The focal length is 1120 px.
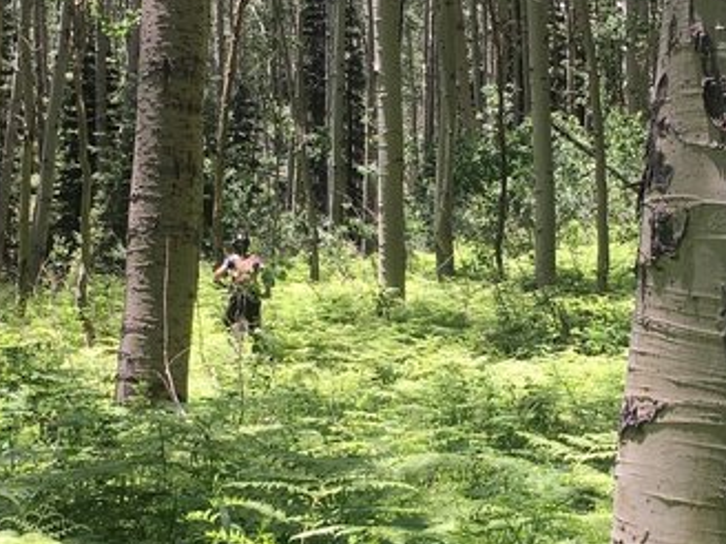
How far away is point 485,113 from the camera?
30.2 metres

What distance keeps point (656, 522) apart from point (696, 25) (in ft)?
3.68

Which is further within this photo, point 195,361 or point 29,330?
point 29,330

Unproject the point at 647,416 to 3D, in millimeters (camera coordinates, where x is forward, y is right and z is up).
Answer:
(2564, 653, -335)

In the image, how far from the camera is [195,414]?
524 cm

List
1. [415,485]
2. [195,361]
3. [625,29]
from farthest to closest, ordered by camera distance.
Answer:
[625,29] → [195,361] → [415,485]

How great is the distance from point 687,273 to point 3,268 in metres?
24.4

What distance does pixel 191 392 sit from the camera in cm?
751

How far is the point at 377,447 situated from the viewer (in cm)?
488

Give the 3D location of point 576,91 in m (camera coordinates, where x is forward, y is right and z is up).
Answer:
(35.17, 6.60, 5.52)

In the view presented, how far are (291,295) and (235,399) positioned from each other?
11.4 meters

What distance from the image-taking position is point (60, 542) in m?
3.43

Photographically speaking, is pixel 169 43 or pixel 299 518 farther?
pixel 169 43

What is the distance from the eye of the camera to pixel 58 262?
23229 millimetres

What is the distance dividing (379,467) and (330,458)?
201 millimetres

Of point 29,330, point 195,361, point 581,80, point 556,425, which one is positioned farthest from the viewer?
point 581,80

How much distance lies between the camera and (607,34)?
80.3ft

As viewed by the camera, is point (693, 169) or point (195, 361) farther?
point (195, 361)

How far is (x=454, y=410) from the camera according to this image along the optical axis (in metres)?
6.11

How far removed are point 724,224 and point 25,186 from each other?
598 inches

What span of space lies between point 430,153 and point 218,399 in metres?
28.1

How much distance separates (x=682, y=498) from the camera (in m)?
2.49

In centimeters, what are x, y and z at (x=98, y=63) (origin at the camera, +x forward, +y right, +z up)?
(2795, -651, 510)
